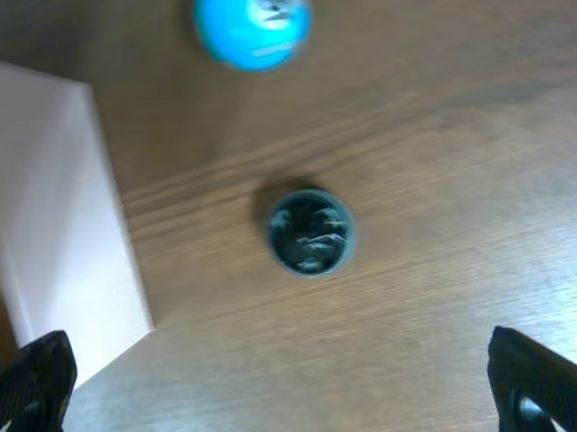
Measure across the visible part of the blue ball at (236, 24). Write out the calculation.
True size ≈ 6.1 cm
Edges: (195, 24), (309, 24)
Size in the image = 309 - 195 = 114 px
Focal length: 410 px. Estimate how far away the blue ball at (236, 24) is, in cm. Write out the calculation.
Depth = focal length * true size / size in the image = 410 * 6.1 / 114 = 21.9 cm
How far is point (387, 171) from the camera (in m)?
0.250
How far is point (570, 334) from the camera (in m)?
0.234
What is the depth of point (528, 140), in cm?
22.8
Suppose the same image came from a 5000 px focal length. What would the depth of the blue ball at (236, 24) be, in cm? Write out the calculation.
Depth = focal length * true size / size in the image = 5000 * 6.1 / 114 = 267.5 cm
